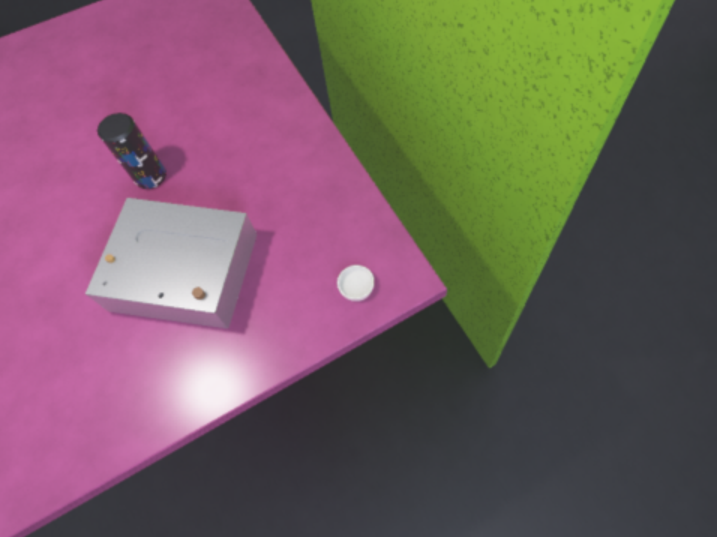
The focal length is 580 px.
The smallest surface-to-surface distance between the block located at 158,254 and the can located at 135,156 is 2.2 in.
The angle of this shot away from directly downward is 25°.
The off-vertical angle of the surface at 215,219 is 90°.
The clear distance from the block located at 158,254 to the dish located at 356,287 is 5.7 in.
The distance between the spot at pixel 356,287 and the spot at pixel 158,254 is 11.1 in.
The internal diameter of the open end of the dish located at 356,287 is 1.9 in.
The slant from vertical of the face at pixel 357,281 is 90°.
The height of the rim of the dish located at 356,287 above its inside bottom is 0.4 in.
